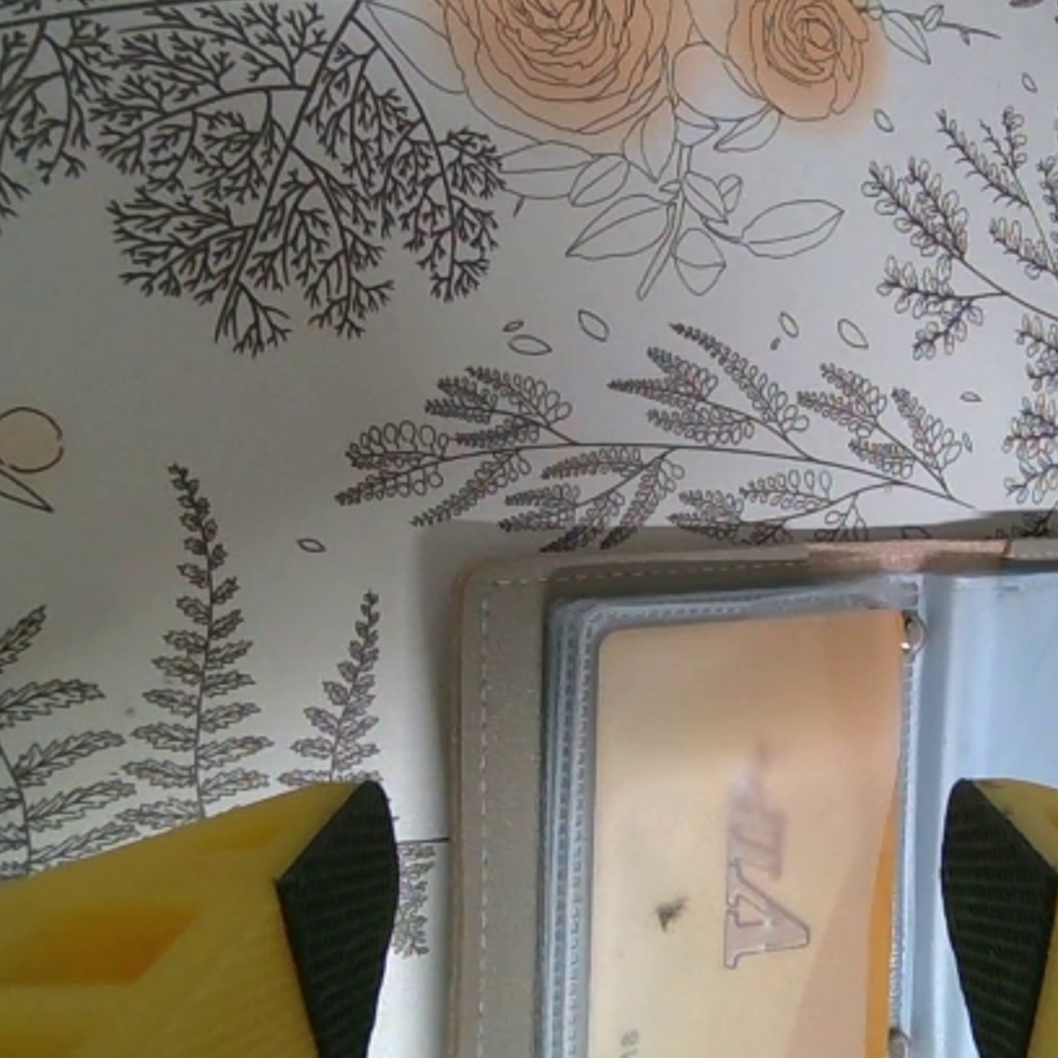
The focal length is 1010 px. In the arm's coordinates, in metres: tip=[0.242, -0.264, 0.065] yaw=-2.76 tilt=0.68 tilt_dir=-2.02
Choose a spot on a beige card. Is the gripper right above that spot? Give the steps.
Beige card: at (748, 735)
Spot straight below the gripper: (493, 720)
Error right in the picture ≈ 0.036 m
Error up in the picture ≈ -0.006 m
Picture right, in the arm's axes = (cos(yaw), sin(yaw)) = (cos(-2.76), sin(-2.76)) = (-0.928, -0.372)
Picture up, in the arm's axes = (-sin(yaw), cos(yaw)) = (0.372, -0.928)
Move = error right · picture right + error up · picture up = 0.036 · (-0.928, -0.372) + (-0.006) · (0.372, -0.928) = (-0.036, -0.008) m
Target = tip + move = (0.242, -0.264) + (-0.036, -0.008) = (0.206, -0.272) m
Length of the move = √((-0.036)² + (-0.008)²) = 0.037 m
Lined up (within 0.02 m)? 0.037 ≥ 0.02, so no
